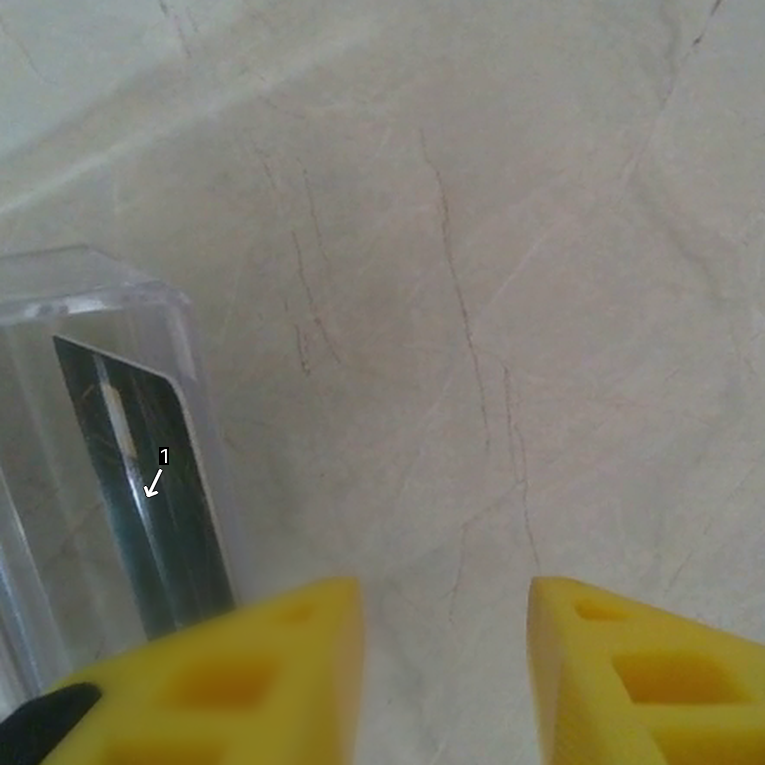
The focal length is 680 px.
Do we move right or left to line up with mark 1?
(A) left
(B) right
A
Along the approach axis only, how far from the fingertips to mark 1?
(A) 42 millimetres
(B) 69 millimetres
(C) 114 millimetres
A
